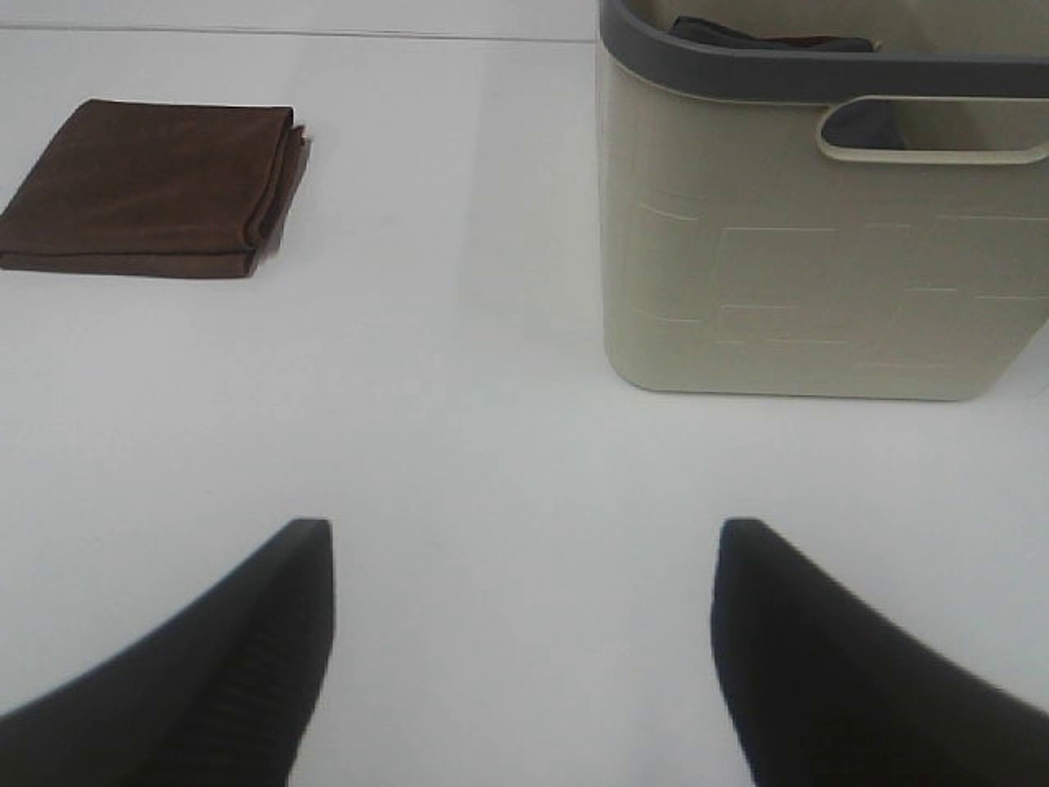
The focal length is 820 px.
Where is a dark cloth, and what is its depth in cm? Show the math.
Location: (140, 189)
Opposite edges: (21, 183), (288, 195)
Size in the image = sqrt((288 - 21)**2 + (195 - 183)**2) = 267 px
True size ~ 16.8 cm
Distance from the camera = focal length * true size / size in the image = 820 * 16.8 / 267 = 51.6 cm
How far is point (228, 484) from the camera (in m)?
0.413
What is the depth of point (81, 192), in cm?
52.6
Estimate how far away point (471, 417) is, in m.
0.439
